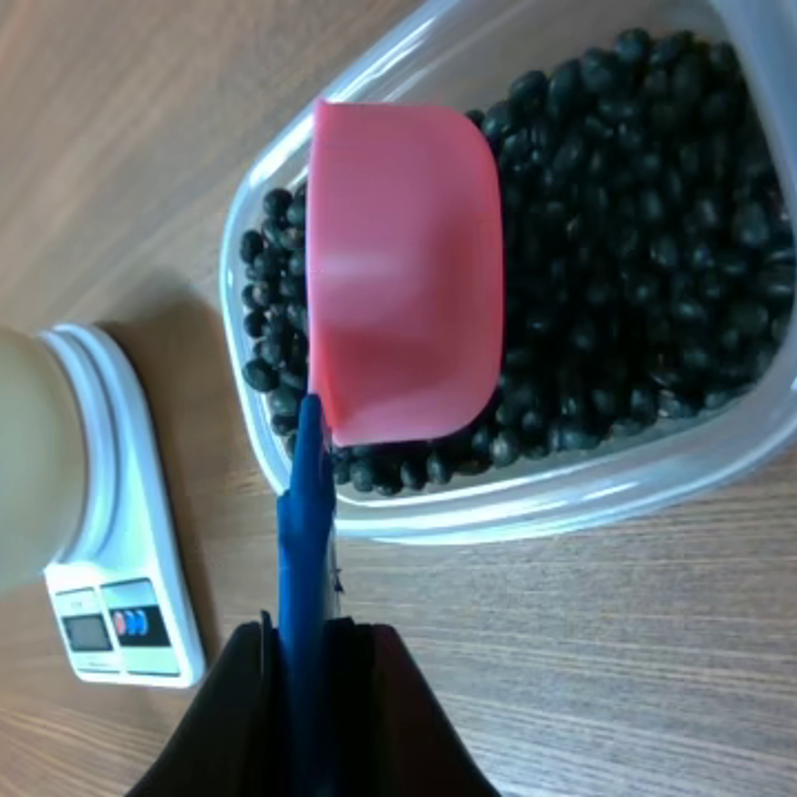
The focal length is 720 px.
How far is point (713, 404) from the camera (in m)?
0.161
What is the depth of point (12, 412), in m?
0.345
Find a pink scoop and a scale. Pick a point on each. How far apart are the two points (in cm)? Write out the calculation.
Pink scoop: pixel (406, 206), depth ≈ 12.4 cm
Scale: pixel (116, 585), depth ≈ 41.1 cm
Difference in the image plane ≈ 19.4 cm
Depth difference = 41.1 − 12.4 = 28.7 cm
Total distance = √(difference in the image plane² + depth difference²) = √(19.4² + 28.7²) = 34.6 cm
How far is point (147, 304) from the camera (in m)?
0.406
